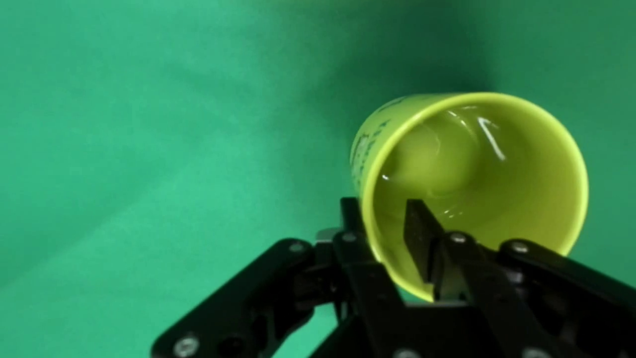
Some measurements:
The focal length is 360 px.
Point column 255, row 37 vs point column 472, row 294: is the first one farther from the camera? Yes
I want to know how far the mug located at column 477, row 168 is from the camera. About 0.222 m
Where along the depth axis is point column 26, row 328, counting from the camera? About 0.271 m
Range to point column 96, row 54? About 0.223 m
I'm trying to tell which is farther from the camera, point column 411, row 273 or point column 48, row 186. Point column 48, row 186
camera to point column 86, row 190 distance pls About 0.244 m
